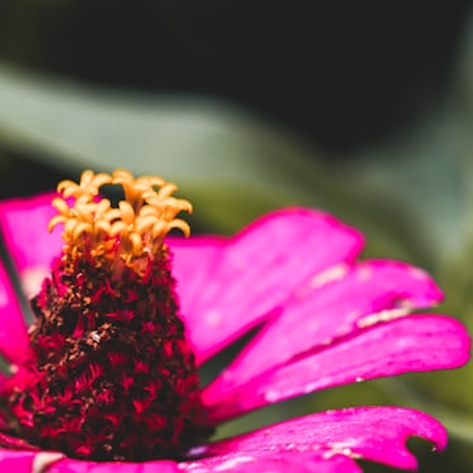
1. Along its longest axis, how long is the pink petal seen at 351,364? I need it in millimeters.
Approximately 22 mm.
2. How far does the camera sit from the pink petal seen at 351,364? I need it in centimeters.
Approximately 15.8 cm.
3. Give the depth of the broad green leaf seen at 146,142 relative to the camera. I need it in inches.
Approximately 8.7 in.
